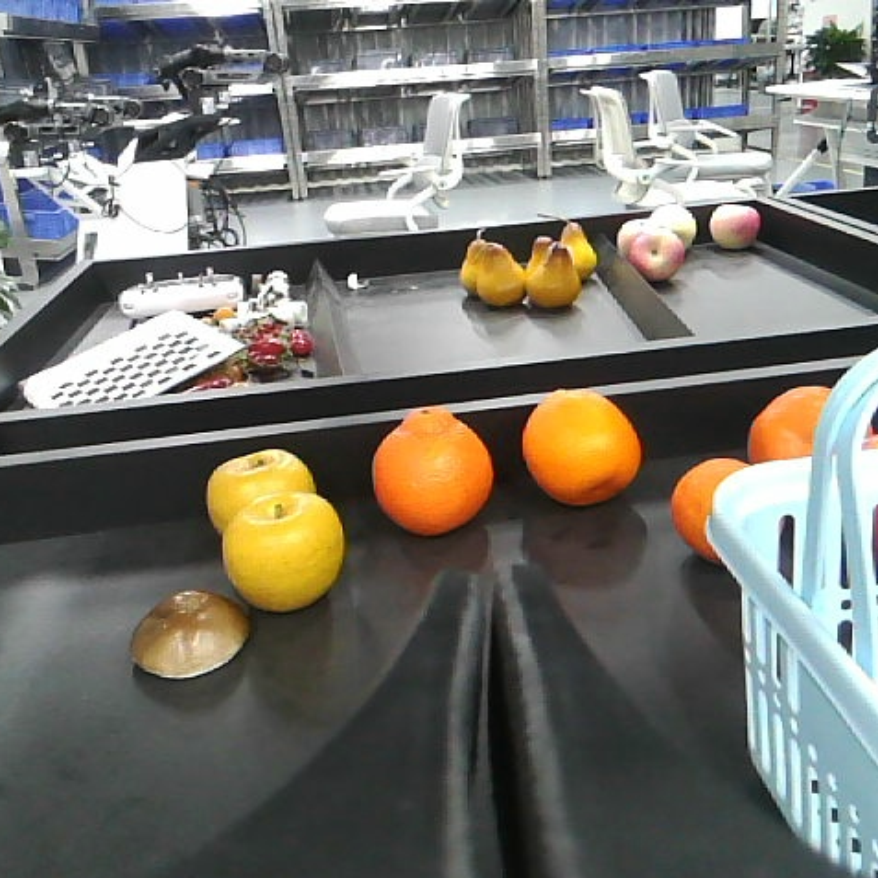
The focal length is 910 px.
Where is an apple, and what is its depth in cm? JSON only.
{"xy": [735, 221], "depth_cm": 149.0}
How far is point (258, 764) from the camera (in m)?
0.49
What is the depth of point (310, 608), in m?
0.63
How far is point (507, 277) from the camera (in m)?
1.28
